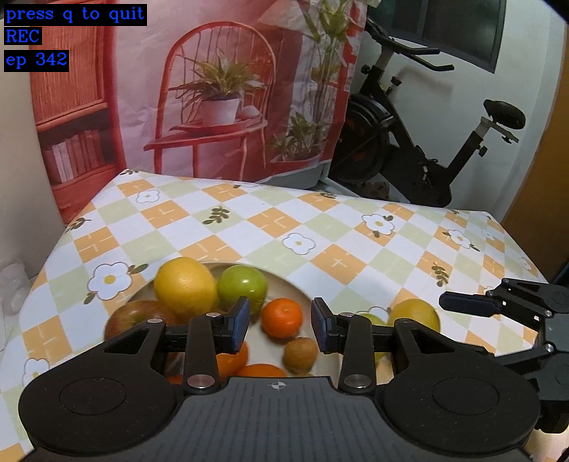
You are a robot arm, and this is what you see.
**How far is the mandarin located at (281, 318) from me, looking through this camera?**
22.2 cm.

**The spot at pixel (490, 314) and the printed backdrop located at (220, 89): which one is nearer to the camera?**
The spot at pixel (490, 314).

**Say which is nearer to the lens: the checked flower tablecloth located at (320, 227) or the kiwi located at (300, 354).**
The kiwi.

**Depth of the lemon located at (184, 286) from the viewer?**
20.3 cm.

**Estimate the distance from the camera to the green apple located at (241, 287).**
22.6 cm.

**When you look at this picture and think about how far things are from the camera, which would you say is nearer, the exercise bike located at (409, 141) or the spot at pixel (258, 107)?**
The spot at pixel (258, 107).

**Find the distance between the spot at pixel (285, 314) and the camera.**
22.4 cm.

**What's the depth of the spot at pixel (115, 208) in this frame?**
35.1 cm.

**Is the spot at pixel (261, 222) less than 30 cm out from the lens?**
No.

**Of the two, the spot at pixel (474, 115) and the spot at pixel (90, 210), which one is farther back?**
The spot at pixel (474, 115).

